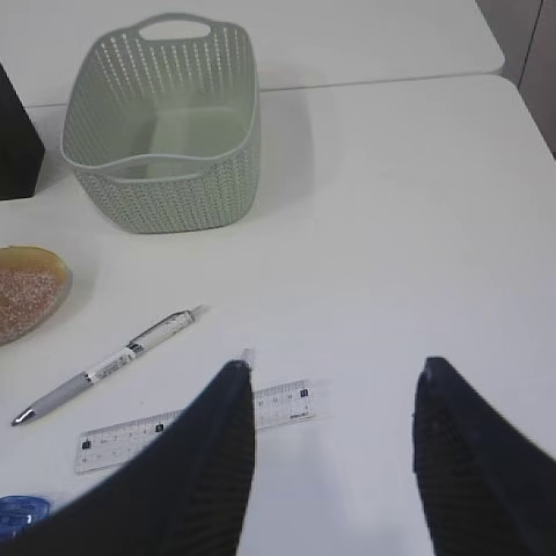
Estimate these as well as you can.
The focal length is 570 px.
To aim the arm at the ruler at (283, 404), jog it 2.9 centimetres to the left and 18.1 centimetres down.
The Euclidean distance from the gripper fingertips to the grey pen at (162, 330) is 33.6 centimetres.
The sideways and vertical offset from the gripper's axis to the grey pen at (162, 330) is 12.2 centimetres to the left and 15.6 centimetres down.
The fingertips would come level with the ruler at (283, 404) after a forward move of 21.5 centimetres.
